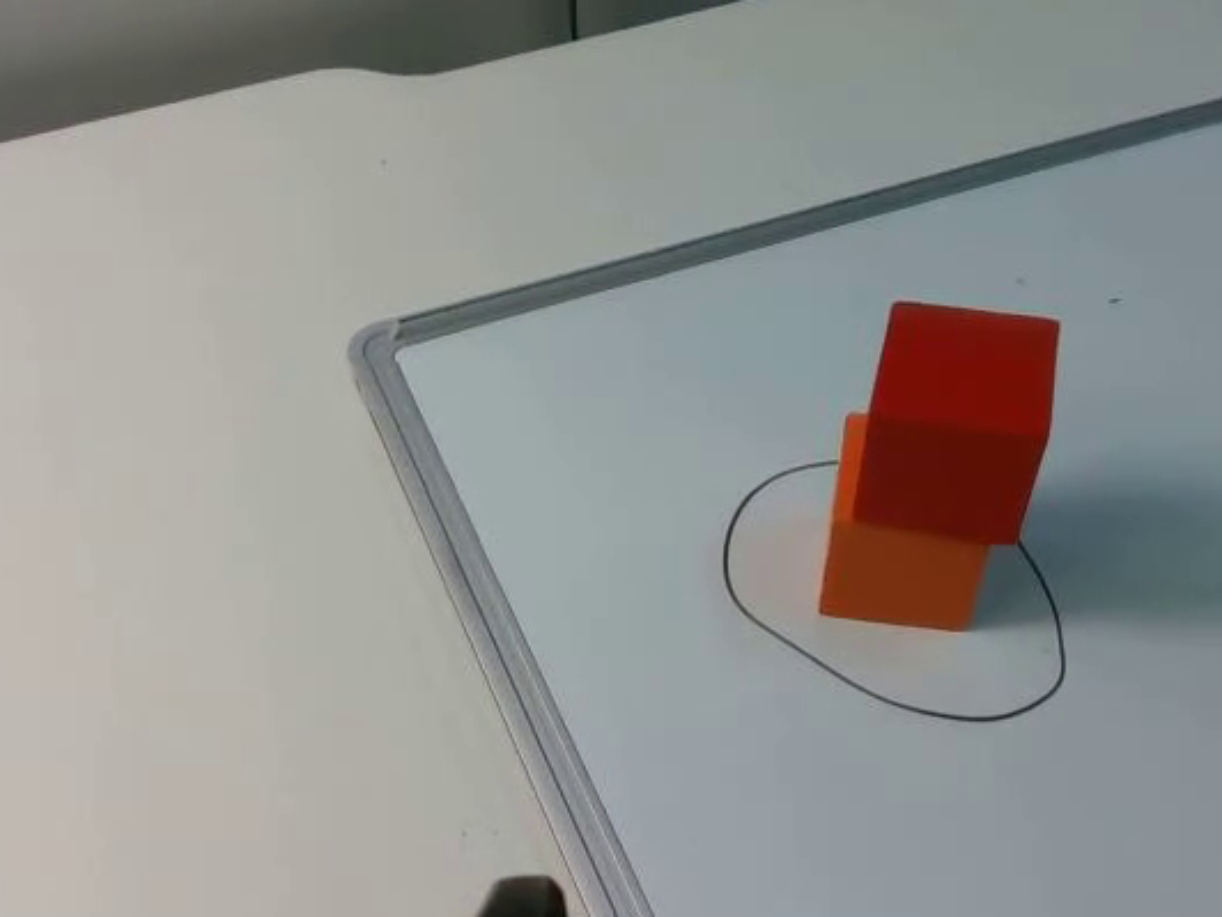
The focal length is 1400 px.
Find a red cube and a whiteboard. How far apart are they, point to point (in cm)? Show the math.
Red cube: pixel (965, 378), depth ~ 40.7 cm
Whiteboard: pixel (1094, 890), depth ~ 41.3 cm
Gap in the image plane ~ 15.3 cm
Depth gap = 41.3 - 40.7 = 0.6 cm
Distance = sqrt(gap in the image plane**2 + depth gap**2) = sqrt(15.3**2 + 0.6**2) = 15.3 cm
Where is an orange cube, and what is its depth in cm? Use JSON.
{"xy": [899, 578], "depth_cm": 45.5}
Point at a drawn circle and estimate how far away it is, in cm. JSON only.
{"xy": [768, 486], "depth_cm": 52.1}
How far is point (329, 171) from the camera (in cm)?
67.2
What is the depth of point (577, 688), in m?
0.462
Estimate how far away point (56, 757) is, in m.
0.453
